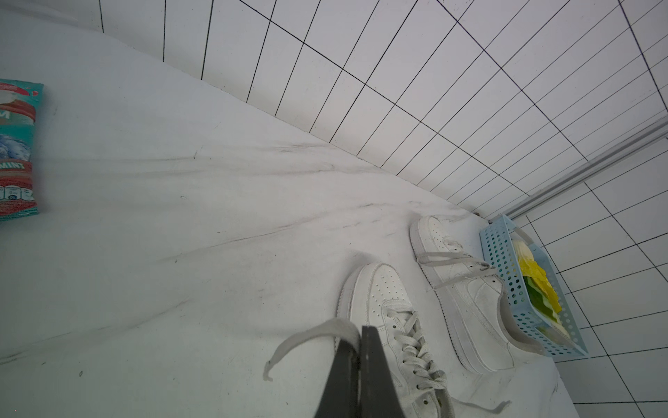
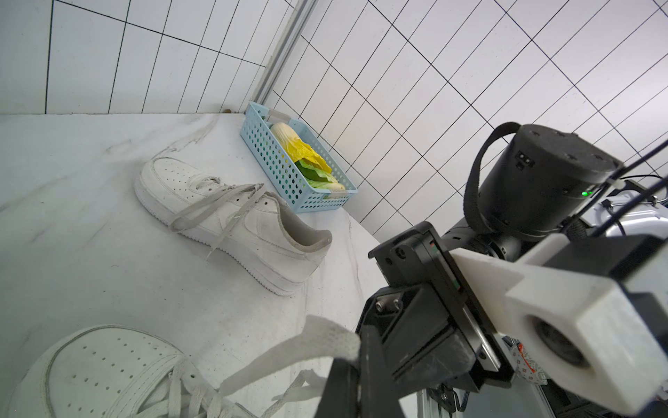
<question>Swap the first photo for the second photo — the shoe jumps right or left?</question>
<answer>left</answer>
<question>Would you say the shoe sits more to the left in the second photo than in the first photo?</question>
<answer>yes</answer>
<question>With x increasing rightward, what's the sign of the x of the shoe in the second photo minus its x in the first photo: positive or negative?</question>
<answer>negative</answer>
